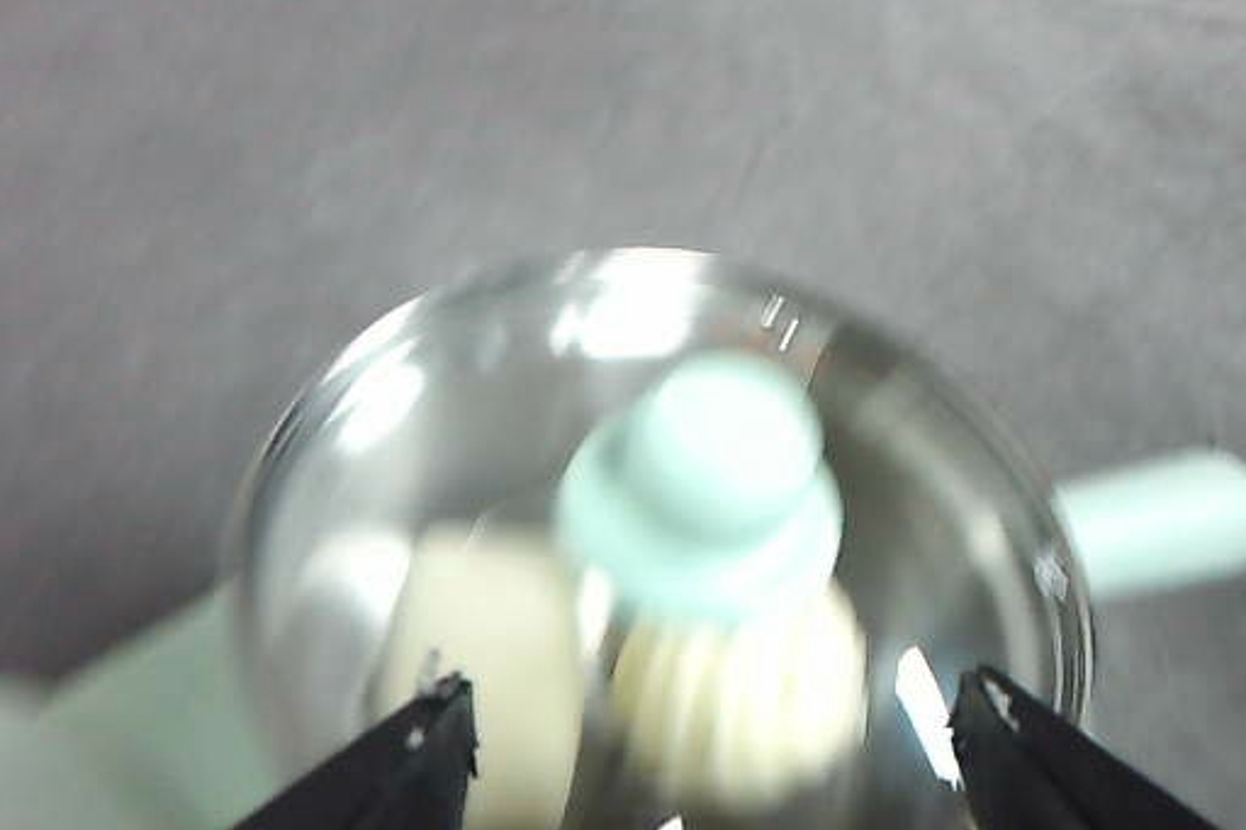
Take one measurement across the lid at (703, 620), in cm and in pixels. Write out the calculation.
Actual span ≈ 15.3 cm
Endpoints: (279, 745), (1052, 518)
Span in pixels = √((1052 - 279)² + (745 - 518)²) = 806 px
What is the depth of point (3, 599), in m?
0.322
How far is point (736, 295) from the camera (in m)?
0.254
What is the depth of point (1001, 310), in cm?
48.4
